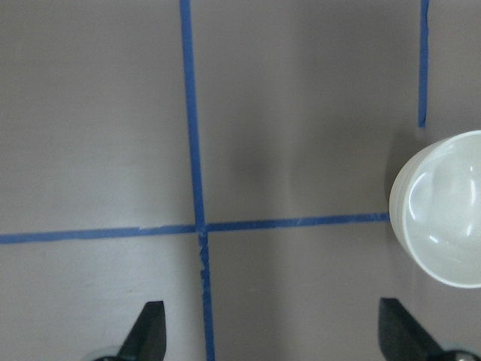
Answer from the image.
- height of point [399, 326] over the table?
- 26.5 cm
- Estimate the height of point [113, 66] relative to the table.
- 0.0 cm
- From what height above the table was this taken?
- 36.9 cm
